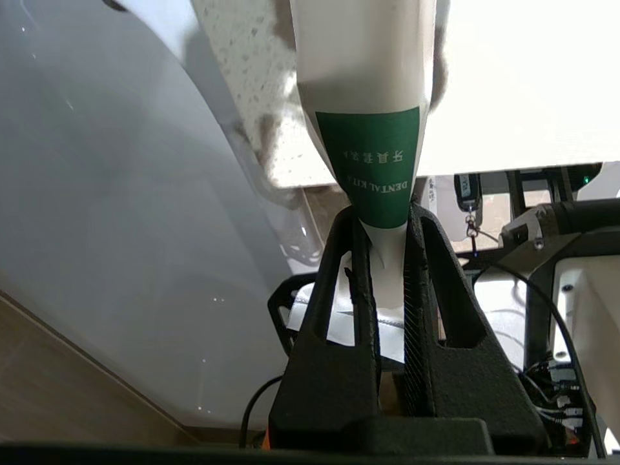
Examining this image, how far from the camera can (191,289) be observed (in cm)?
136.1

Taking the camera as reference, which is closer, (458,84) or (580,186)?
(458,84)

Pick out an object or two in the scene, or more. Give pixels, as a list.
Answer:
- long narrow toothbrush pack [368,162]

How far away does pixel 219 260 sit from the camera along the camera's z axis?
1335mm

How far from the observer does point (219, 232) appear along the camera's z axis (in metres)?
1.261

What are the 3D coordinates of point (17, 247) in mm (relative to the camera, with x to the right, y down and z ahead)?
(-608, 31, 944)

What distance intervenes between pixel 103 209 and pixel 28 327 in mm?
333

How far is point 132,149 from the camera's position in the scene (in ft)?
3.523

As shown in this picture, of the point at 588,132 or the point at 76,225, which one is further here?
the point at 76,225

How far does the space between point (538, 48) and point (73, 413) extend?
53.94 inches

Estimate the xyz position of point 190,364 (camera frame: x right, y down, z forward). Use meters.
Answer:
(-0.382, 0.429, 1.402)

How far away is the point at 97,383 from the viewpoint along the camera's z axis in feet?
4.064

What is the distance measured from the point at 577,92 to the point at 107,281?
1.158 metres

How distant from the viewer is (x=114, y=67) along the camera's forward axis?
0.929 metres

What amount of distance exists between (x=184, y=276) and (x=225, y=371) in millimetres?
392

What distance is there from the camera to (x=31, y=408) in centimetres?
110.5

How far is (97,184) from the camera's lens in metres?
1.100

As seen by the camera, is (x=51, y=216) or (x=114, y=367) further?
(x=114, y=367)
